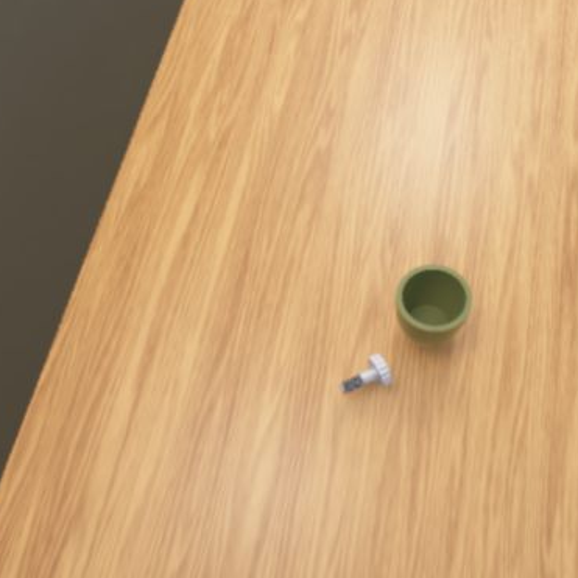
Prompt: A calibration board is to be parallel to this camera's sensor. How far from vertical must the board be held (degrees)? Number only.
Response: 61

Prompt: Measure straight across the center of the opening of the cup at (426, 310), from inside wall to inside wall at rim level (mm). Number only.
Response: 54

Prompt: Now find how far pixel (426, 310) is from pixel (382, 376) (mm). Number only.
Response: 84

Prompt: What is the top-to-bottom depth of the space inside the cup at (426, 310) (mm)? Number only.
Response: 50

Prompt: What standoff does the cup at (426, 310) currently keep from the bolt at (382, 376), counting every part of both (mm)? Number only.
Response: 29

